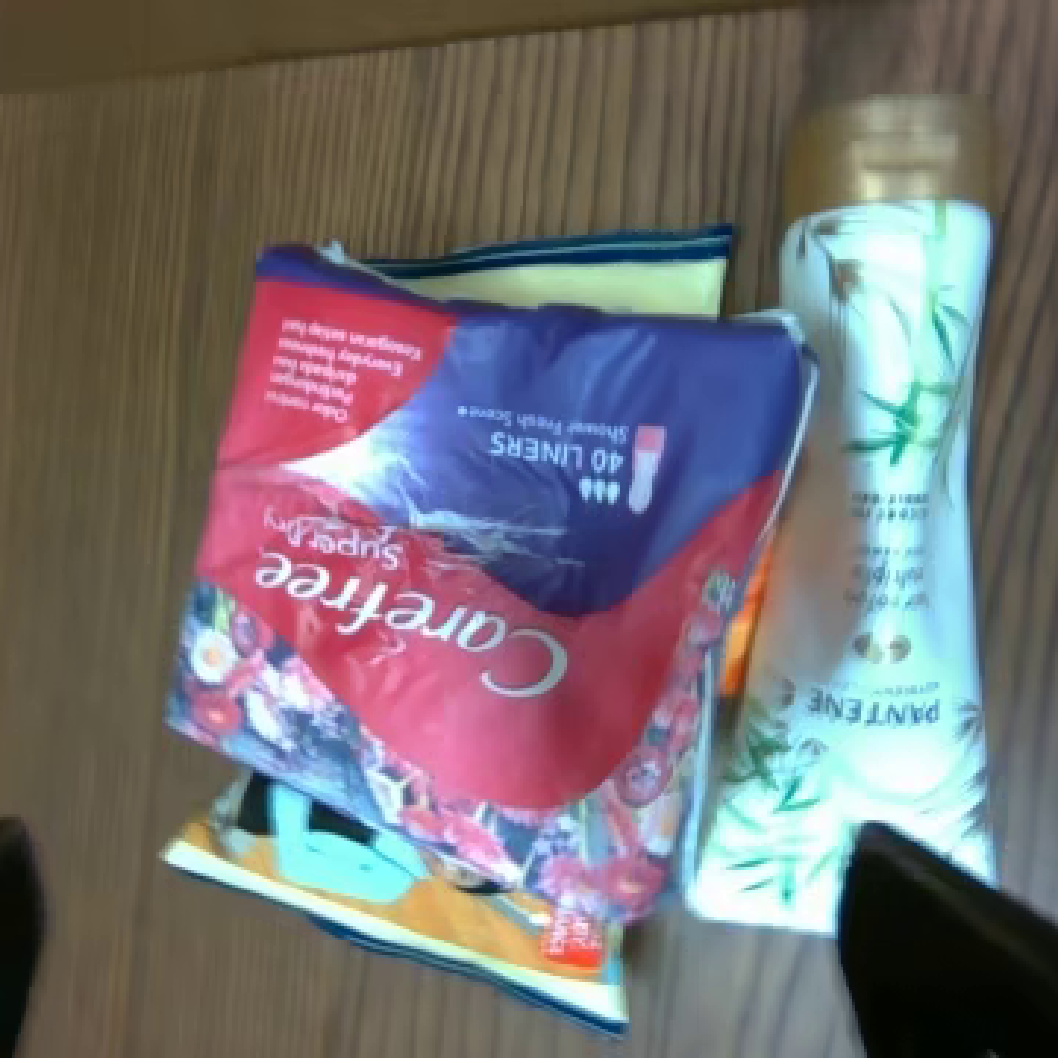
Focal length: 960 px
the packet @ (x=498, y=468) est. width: 117 millimeters
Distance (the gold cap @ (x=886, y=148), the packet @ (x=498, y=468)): 120 millimeters
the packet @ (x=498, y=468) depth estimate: 202 millimeters
